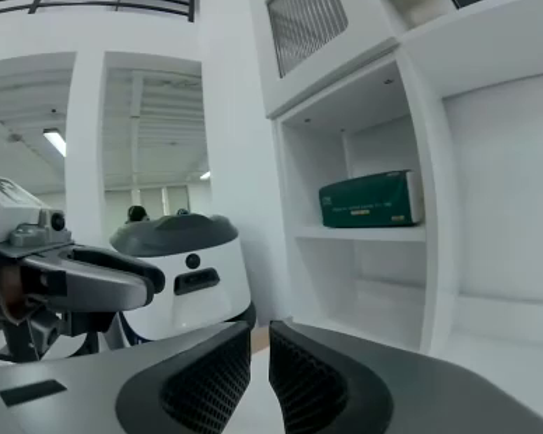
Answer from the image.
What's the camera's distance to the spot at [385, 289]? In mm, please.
Approx. 512 millimeters.
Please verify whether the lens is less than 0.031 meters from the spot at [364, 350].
No.
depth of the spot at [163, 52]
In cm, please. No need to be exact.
Approx. 132 centimeters.
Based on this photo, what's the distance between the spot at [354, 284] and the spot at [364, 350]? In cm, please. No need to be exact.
Approx. 55 centimeters.
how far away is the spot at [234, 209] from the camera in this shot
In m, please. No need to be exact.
Approx. 1.26 meters.
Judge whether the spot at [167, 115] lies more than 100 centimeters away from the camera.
Yes.
